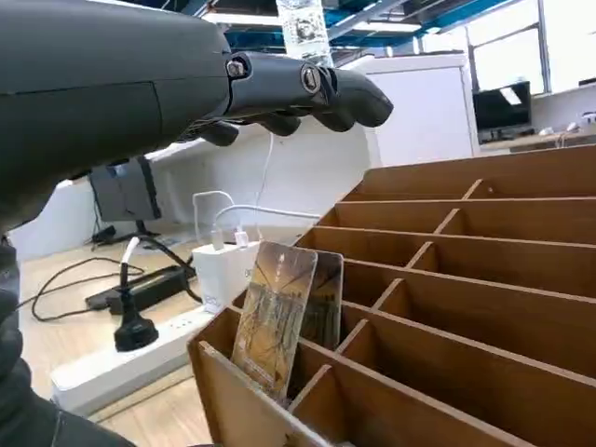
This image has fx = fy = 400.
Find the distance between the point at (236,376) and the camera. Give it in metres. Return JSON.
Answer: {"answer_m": 0.178}
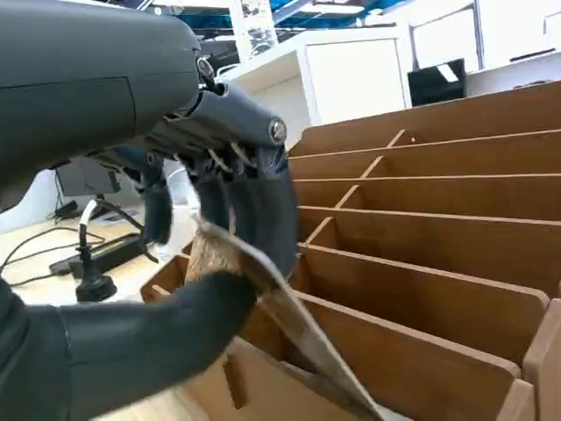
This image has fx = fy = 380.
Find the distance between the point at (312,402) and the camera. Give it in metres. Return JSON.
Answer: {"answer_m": 0.116}
